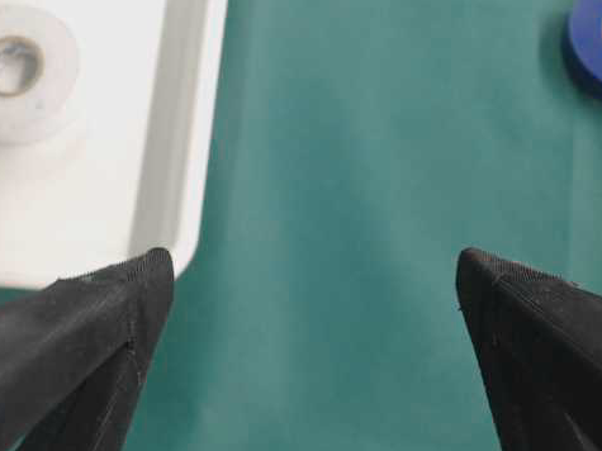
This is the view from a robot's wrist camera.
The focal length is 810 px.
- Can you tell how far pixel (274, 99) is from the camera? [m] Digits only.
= 0.458
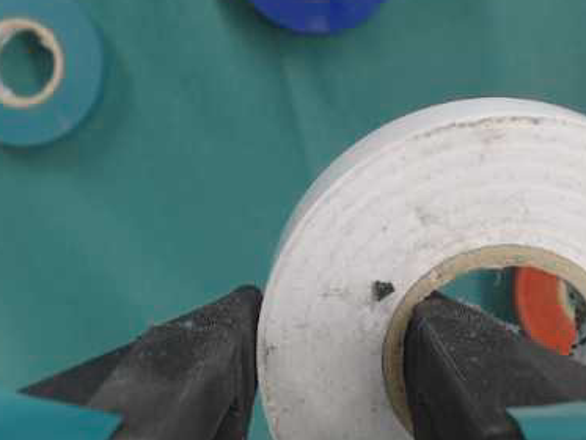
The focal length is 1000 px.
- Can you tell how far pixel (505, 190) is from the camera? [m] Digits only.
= 0.136
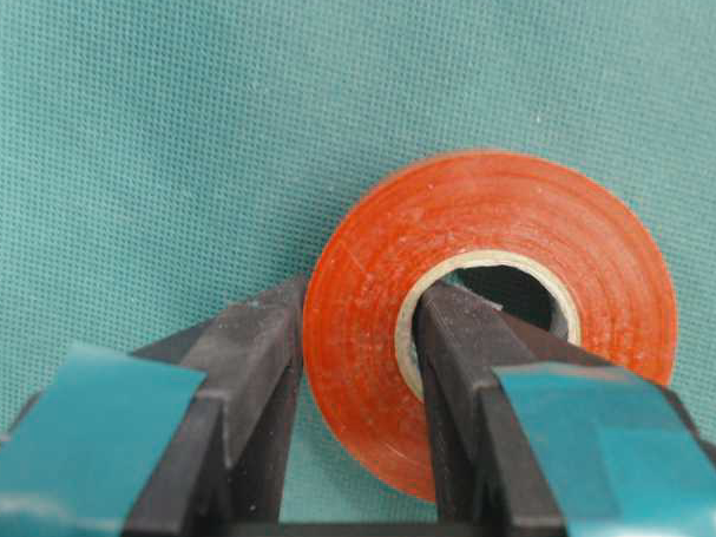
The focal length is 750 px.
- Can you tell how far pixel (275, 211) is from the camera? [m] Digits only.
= 0.167
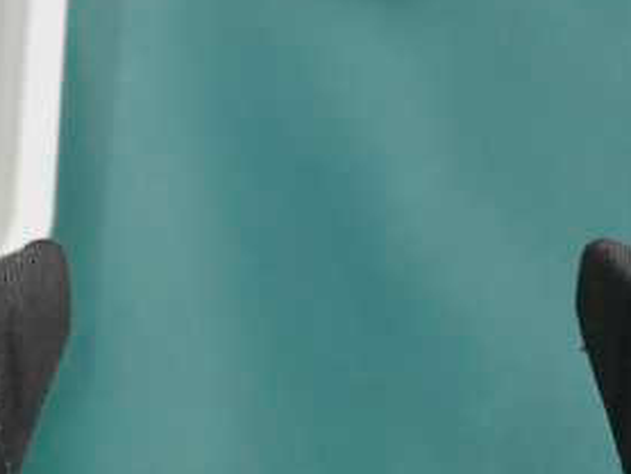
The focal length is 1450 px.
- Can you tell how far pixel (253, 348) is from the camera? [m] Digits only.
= 0.422
